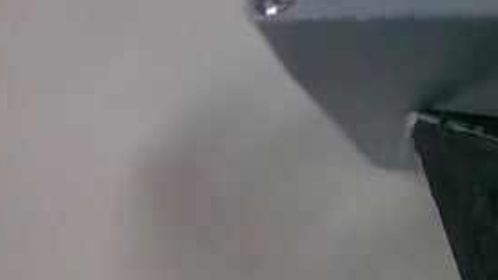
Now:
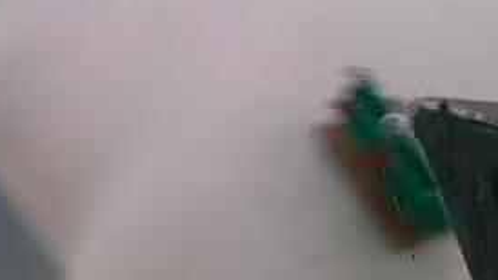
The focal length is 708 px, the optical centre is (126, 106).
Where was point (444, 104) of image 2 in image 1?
on the gripper
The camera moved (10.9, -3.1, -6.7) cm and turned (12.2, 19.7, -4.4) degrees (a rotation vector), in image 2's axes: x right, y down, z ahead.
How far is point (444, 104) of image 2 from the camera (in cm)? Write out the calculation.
In image 1: it moves with the camera, so can't triangulate
Depth ≈ 9.4 cm
